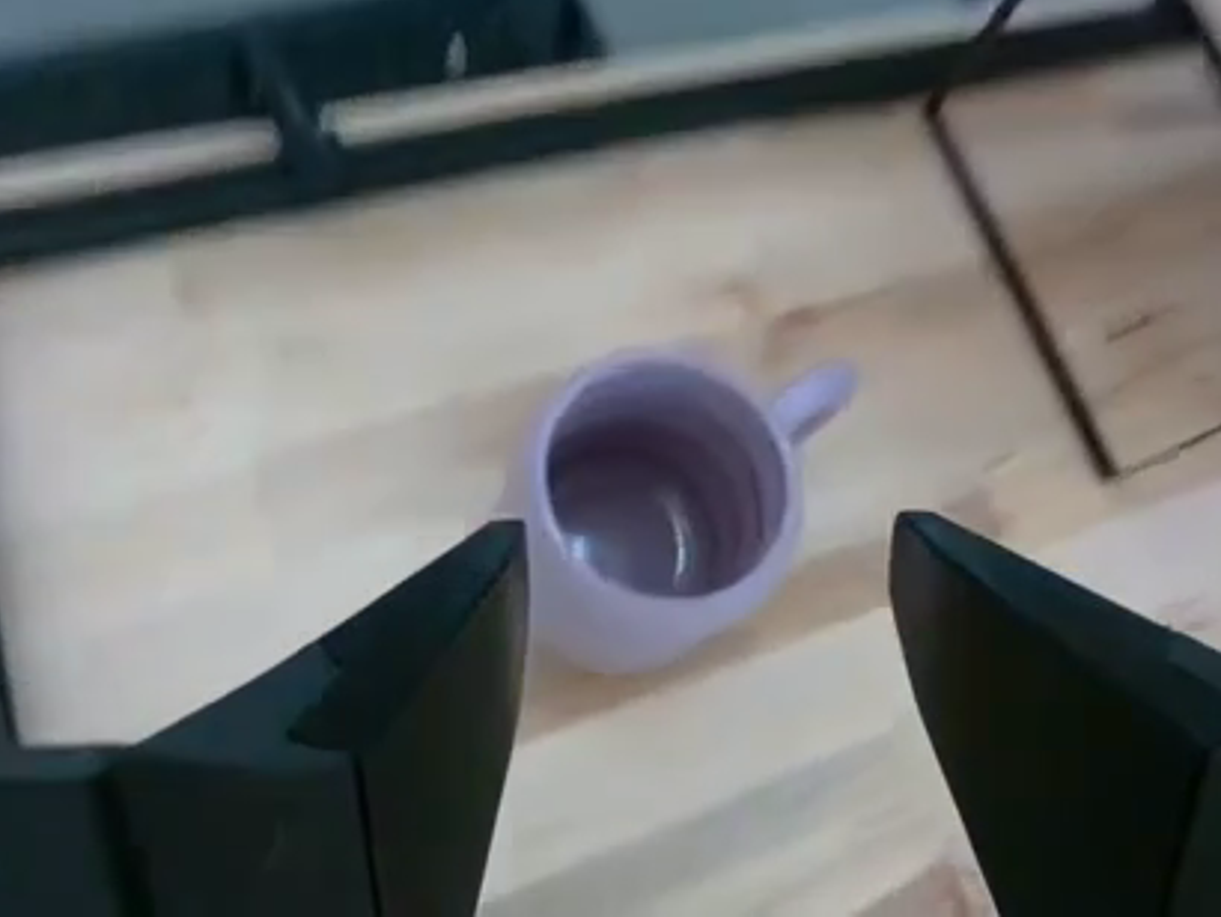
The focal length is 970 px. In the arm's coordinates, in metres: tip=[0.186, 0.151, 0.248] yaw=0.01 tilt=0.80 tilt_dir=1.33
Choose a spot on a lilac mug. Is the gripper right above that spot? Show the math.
Lilac mug: pixel (665, 501)
Where the gripper would land: (468, 736)
Offset right in the image ≈ 0.066 m
Offset up in the image ≈ 0.083 m
Image right, in the arm's axes = (cos(yaw), sin(yaw)) = (cos(0.01), sin(0.01)) = (1.000, 0.010)
Image up, in the arm's axes = (-sin(yaw), cos(yaw)) = (-0.010, 1.000)
Move = offset right × image right + offset up × image up = 0.066 × (1.000, 0.010) + 0.083 × (-0.010, 1.000) = (0.065, 0.084) m
Target = tip + move = (0.186, 0.151) + (0.065, 0.084) = (0.251, 0.235) m
Distance to move = √(0.065² + 0.084²) = 0.106 m
Lined up (within 0.02 m)? 0.106 ≥ 0.02, so no
